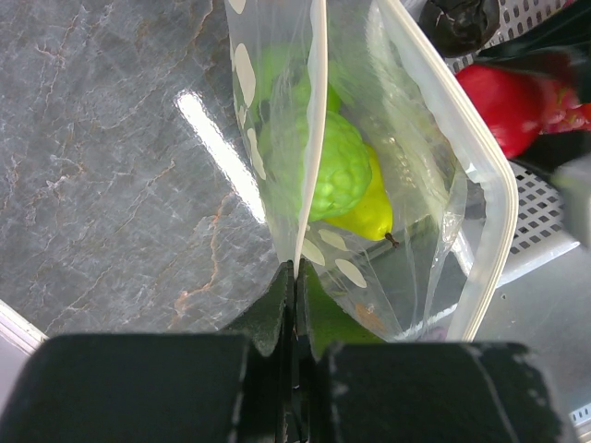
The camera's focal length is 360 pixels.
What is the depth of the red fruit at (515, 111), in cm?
26.3
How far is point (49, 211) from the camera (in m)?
0.336
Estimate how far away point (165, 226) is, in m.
0.360
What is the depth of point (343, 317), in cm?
9.0
